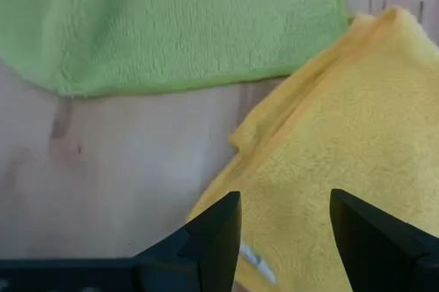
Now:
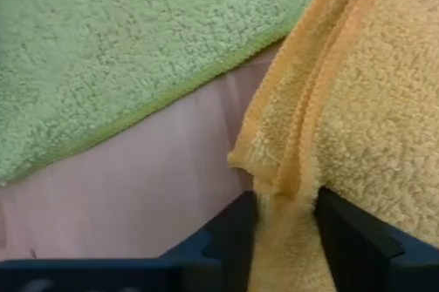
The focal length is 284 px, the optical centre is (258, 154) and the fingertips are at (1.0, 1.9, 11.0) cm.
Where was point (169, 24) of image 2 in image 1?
[225, 42]
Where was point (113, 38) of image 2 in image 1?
[189, 36]
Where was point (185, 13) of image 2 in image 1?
[237, 40]
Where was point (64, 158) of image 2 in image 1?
[129, 96]
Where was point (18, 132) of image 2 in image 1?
[110, 69]
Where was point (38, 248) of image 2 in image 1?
[84, 146]
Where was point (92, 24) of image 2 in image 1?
[179, 22]
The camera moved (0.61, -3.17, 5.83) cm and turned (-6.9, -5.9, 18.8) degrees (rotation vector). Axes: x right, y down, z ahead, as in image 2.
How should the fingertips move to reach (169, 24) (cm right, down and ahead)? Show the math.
Match in image 1: (225, 42)
Lens distortion: small
Corrected for the turn = (225, 42) rotated by (6.9, 5.9, -18.8) degrees = (212, 16)
Shift in x = 212 - 169 = 43 px
Pixels from centre = 212 - 258 = -46 px
Depth = (focal length * move right - pixels from centre * move ahead) / shift = (284 * 0.61 - (-46) * 5.83) / 43 = (173.24 - (-268.18)) / 43 = 441.42 / 43 = 10.3 cm
Right of the camera = (x - centre x) * depth / focal length = (169 - 258) * 10.3 / 284 = -3.2 cm
Down from the camera = (y - centre y) * depth / focal length = (24 - 154) * 10.3 / 284 = -4.7 cm
Offset = (right, down, depth) - fingertips = (-3.2, -4.7, 10.3) - (1.0, 1.9, 11.0) = (-4.2, -6.6, -0.7) cm
Between the fingers? no
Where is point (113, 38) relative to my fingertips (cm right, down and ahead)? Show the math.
Match in image 1: (189, 36)
Lens distortion: small
Corrected for the turn = (189, 36) rotated by (6.9, 5.9, -18.8) degrees = (175, 23)
Shift in x = 175 - 113 = 62 px
Pixels from centre = 175 - 258 = -83 px
Depth = (focal length * move right - pixels from centre * move ahead) / shift = (284 * 0.61 - (-83) * 5.83) / 62 = (173.24 - (-483.89)) / 62 = 657.13 / 62 = 10.6 cm
Right of the camera = (x - centre x) * depth / focal length = (113 - 258) * 10.6 / 284 = -5.4 cm
Down from the camera = (y - centre y) * depth / focal length = (38 - 154) * 10.6 / 284 = -4.3 cm
Offset = (right, down, depth) - fingertips = (-5.4, -4.3, 10.6) - (1.0, 1.9, 11.0) = (-6.4, -6.2, -0.4) cm
Between the fingers? no
